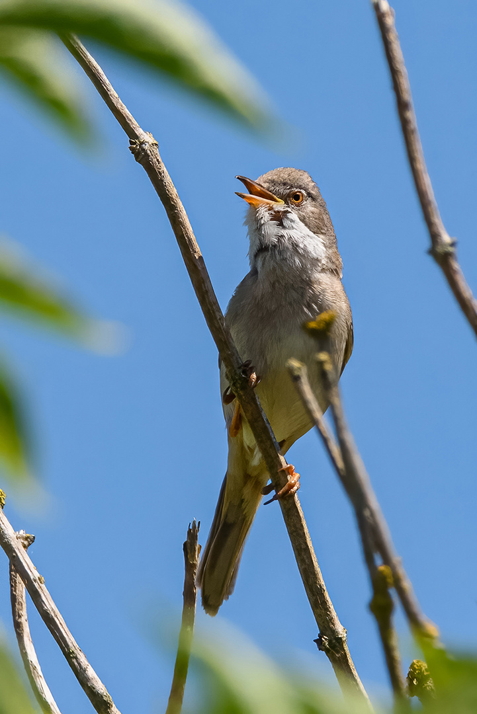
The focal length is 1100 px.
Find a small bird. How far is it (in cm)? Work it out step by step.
Pixel: (268, 346)
Edges: (215, 614), (307, 175)
Apparent span = √((307 - 215)² + (614 - 175)²) = 449 px
True span ≈ 14.4 cm
Distance from the camera = focal length · true span / apparent span = 1100 · 14.4 / 449 = 35.3 cm
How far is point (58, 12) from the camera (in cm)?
14.5
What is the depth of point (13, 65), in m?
0.149
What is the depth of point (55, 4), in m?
0.146
